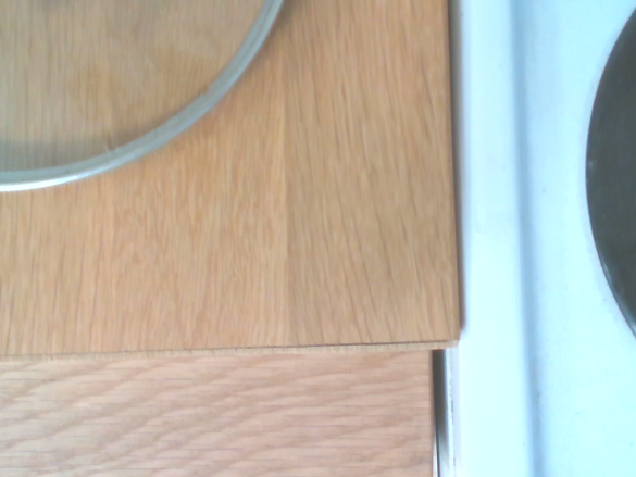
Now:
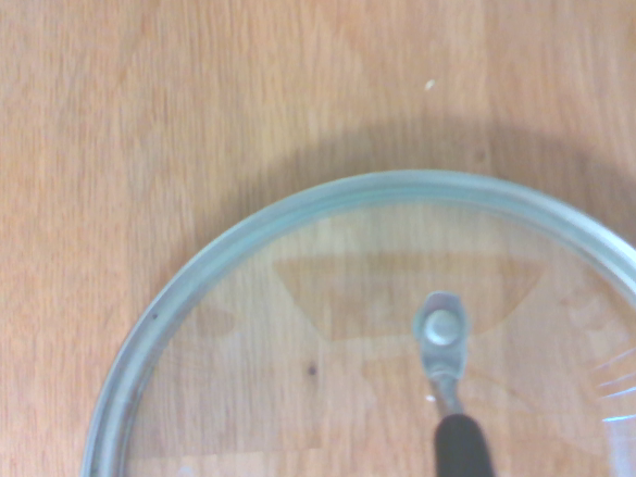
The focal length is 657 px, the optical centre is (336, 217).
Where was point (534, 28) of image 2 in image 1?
out of view
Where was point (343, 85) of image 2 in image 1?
out of view
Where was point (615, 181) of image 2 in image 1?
out of view
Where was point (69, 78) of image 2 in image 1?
out of view
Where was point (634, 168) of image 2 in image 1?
out of view
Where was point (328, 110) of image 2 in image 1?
out of view
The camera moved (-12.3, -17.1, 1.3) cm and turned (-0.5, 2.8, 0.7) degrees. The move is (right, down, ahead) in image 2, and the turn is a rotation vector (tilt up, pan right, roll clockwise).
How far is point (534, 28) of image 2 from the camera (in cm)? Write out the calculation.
Match in image 1: out of view, so can't triangulate
Depth by eye ≈ 18.8 cm
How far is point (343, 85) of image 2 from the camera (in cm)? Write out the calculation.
Match in image 1: out of view, so can't triangulate
Depth by eye ≈ 18.6 cm
